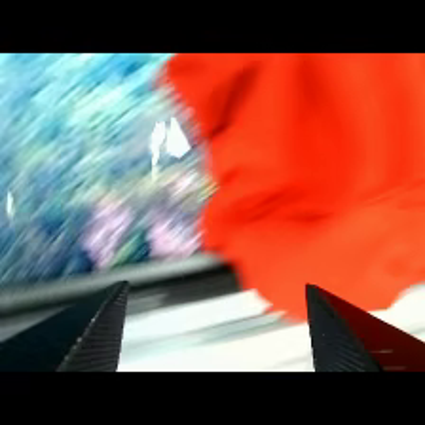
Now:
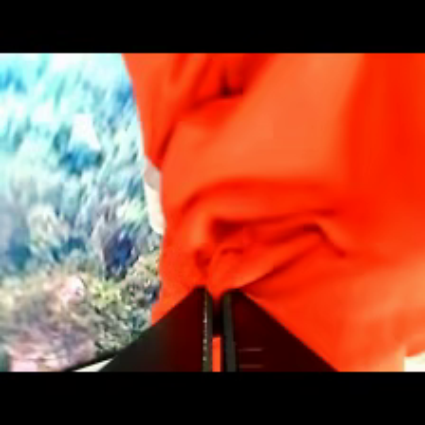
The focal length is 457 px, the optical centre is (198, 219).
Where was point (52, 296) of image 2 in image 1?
[166, 185]
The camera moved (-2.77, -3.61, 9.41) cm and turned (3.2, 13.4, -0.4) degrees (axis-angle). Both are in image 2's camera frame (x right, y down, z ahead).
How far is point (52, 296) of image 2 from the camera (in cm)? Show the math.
Same point in image 1: (166, 185)
Lens distortion: small
With the camera's turn undone = (166, 185) rotated by (-3.2, -13.4, 0.4) degrees = (55, 209)
Disparity in y = 209 - 296 = -87 px
Pixels from centre = 209 - 219 = -10 px
Depth = (focal length * move down - pixels from centre * move ahead) / disparity = (457 * (-3.61) - (-10) * 9.41) / (-87) = (-1649.77 - (-94.1)) / (-87) = -1555.67 / (-87) = 17.9 cm
